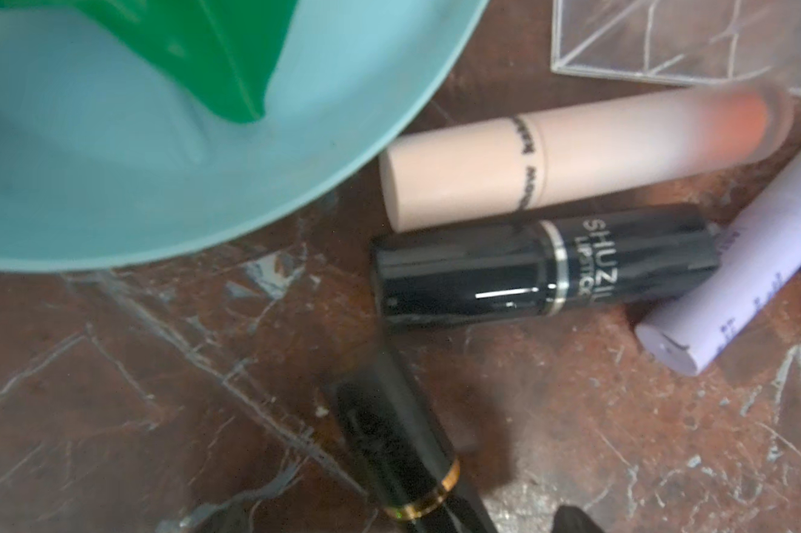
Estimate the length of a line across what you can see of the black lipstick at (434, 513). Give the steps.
Physical size ≈ 1.8 cm
Endpoints: (400, 532), (476, 492)
Apparent size = √((476 - 400)² + (532 - 492)²) = 86 px
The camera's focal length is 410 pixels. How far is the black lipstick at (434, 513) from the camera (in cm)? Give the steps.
Distance from the camera = focal length · physical size / apparent size = 410 · 1.8 / 86 = 8.6 cm
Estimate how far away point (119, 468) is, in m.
0.09
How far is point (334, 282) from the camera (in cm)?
9.5
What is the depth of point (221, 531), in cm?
8.5
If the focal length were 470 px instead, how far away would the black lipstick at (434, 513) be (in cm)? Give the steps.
Distance from the camera = focal length · physical size / apparent size = 470 · 1.8 / 86 = 9.8 cm
